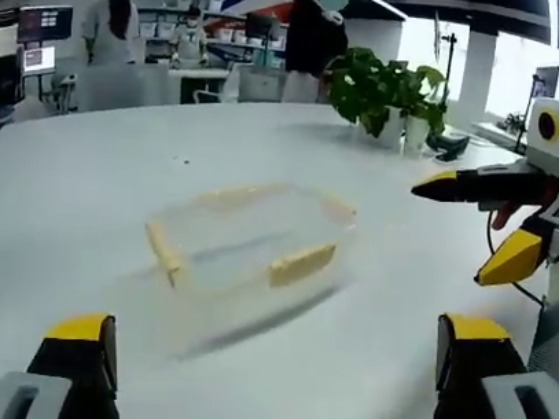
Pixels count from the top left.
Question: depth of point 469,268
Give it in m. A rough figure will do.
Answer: It's 0.32m away.

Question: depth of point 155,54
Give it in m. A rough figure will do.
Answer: It's 4.22m away.

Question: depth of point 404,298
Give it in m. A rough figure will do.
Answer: It's 0.27m away.

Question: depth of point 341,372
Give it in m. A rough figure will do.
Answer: It's 0.19m away.

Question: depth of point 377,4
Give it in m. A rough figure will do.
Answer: It's 4.87m away.

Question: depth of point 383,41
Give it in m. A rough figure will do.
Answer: It's 5.36m away.

